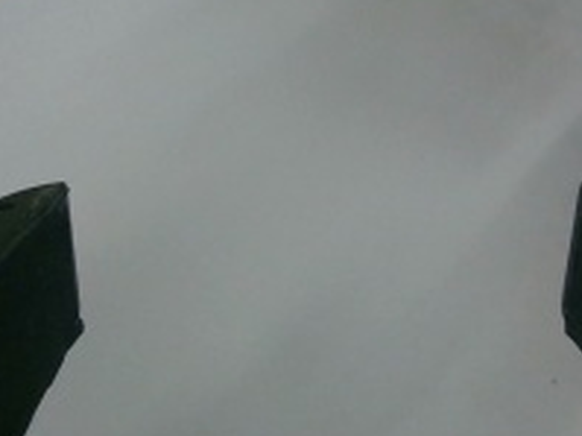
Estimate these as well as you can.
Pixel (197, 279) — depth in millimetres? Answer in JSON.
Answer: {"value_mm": 235}
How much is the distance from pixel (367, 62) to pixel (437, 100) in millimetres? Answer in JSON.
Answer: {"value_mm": 39}
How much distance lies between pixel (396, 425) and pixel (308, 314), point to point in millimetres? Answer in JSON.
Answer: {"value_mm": 47}
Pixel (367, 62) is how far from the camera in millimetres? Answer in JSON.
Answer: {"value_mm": 299}
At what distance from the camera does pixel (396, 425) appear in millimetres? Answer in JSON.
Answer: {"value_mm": 204}
